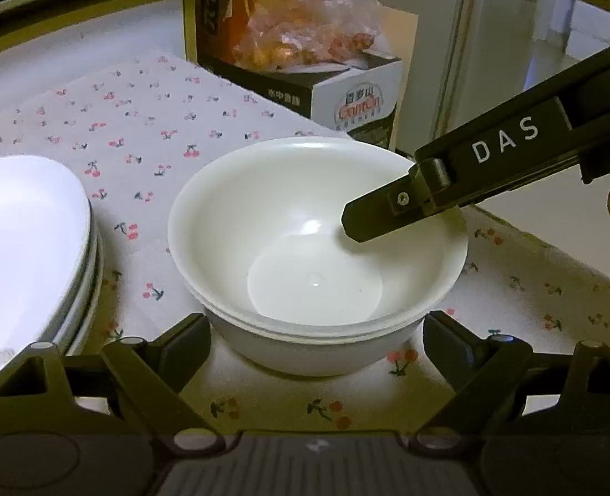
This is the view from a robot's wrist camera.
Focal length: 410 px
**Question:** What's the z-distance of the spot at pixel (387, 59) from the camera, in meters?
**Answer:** 0.690 meters

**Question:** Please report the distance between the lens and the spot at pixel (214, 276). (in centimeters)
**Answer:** 16.4 centimeters

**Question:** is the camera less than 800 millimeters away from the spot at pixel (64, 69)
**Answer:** Yep

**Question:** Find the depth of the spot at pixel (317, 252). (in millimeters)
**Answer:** 197 millimeters

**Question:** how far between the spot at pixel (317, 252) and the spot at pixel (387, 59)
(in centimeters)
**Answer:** 62.0 centimeters

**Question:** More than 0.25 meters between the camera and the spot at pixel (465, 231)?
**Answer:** Nope

